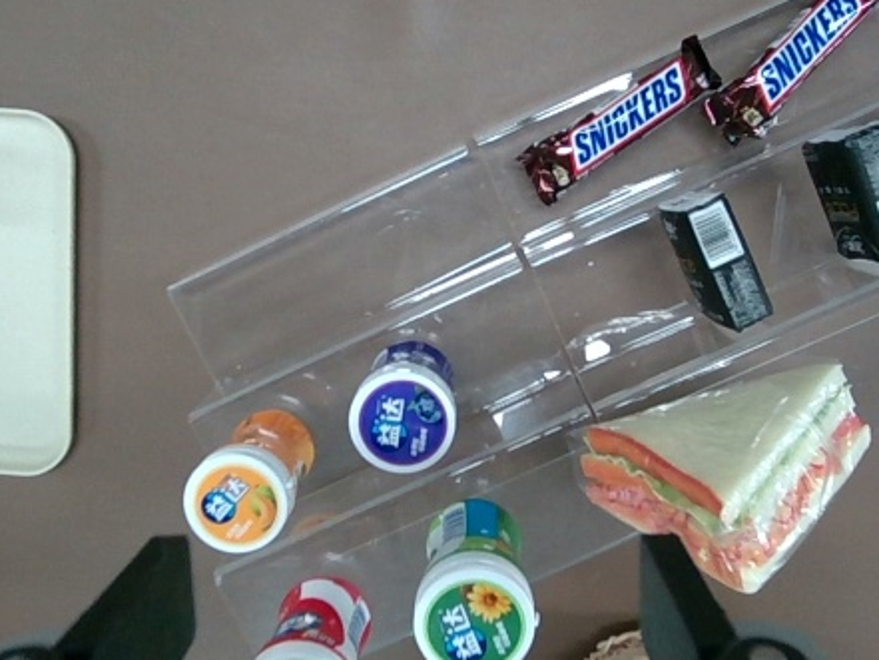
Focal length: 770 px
With a horizontal ruler's zero at the left edge of the photo, which has the smaller reading, the sandwich or the green gum?
Options: the green gum | the sandwich
the green gum
If this image were projected onto a see-through screen, is the sandwich on the left or right for viewers on the projector's side?
Options: left | right
right
